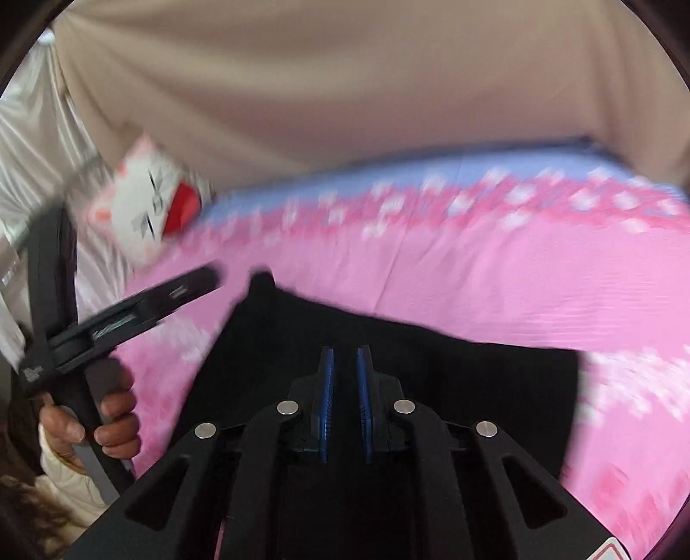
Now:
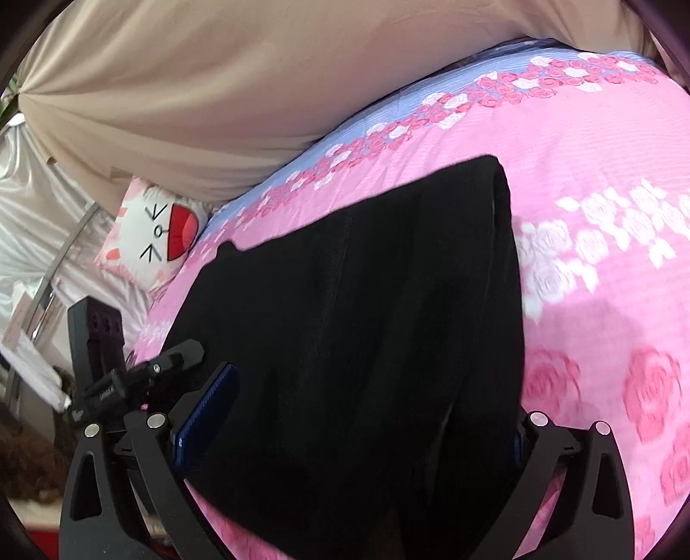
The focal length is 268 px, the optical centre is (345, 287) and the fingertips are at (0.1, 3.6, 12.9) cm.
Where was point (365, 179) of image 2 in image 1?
[428, 255]
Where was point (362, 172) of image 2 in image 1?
[422, 242]
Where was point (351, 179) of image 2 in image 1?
[409, 246]
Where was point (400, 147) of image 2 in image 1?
[466, 230]
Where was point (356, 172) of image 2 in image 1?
[415, 239]
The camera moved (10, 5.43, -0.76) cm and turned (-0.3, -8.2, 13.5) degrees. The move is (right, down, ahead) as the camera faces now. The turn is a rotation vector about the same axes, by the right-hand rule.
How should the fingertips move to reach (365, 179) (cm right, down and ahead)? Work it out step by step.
Same point in image 1: (428, 255)
Lens distortion: small
Without the rotation = (428, 255) rotated by (0.3, 8.2, -13.5) degrees = (461, 228)
Shift in x = 461 - 365 = 96 px
Pixels from centre = 461 - 345 = 116 px
Depth = (focal length · move right - pixels from centre · move ahead) / shift = (268 · 10 - 116 · (-0.76)) / 96 = (2680 - (-88.16)) / 96 = 2768.16 / 96 = 28.8 cm
Right of the camera ≈ 2.3 cm
Down from the camera ≈ -12.4 cm
From the fingertips = (right, down, depth) - fingertips = (2.3, -12.4, 28.8) - (0.1, 3.6, 12.9) = (2.2, -16.0, 15.9) cm
Would closing now pinch that exact spot? no
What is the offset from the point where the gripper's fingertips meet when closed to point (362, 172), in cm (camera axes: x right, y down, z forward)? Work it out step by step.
Same point in image 1: (422, 242)
Lens distortion: small
Without the rotation = (422, 242) rotated by (0.3, 8.2, -13.5) degrees = (452, 216)
Shift in x = 452 - 362 = 90 px
Pixels from centre = 452 - 345 = 107 px
Depth = (focal length · move right - pixels from centre · move ahead) / shift = (268 · 10 - 107 · (-0.76)) / 90 = (2680 - (-81.32)) / 90 = 2761.32 / 90 = 30.7 cm
Right of the camera ≈ 2.1 cm
Down from the camera ≈ -14.1 cm
From the fingertips = (right, down, depth) - fingertips = (2.1, -14.1, 30.7) - (0.1, 3.6, 12.9) = (2.0, -17.7, 17.8) cm
Would closing now pinch that exact spot? no
